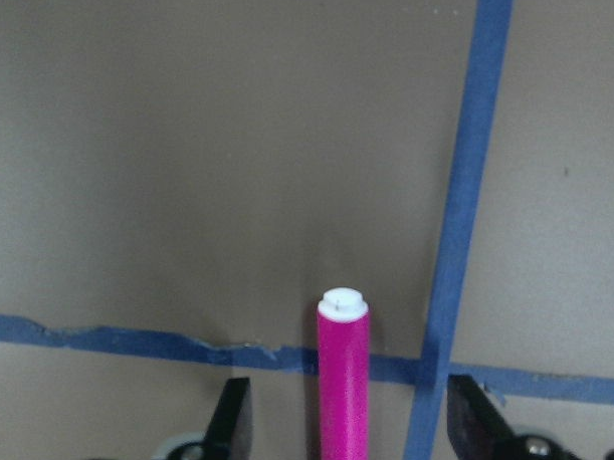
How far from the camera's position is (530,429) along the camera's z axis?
163 mm

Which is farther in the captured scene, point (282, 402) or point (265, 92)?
point (282, 402)

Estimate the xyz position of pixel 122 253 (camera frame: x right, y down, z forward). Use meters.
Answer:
(-0.059, 0.008, 0.149)

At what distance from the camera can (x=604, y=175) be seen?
0.14 metres

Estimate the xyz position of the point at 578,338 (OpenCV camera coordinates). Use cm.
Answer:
(9.1, 3.6, 15.4)

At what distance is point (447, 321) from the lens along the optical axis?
0.503ft

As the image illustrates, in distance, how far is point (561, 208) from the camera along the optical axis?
143 mm

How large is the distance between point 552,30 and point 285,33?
0.07m

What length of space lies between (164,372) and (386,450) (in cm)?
8.3

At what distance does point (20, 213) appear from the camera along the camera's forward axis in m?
0.15

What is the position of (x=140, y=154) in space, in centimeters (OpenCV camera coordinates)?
(-5.0, -2.3, 14.1)

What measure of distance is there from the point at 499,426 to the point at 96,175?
0.439 feet

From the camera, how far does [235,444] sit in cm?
12.3

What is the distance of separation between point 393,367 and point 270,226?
64mm

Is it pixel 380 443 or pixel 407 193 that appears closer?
pixel 407 193

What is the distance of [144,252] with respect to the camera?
14.9 centimetres

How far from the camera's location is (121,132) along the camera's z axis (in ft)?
0.46

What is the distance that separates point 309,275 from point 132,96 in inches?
2.98

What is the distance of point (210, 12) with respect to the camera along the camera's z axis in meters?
0.13

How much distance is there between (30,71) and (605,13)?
164 mm
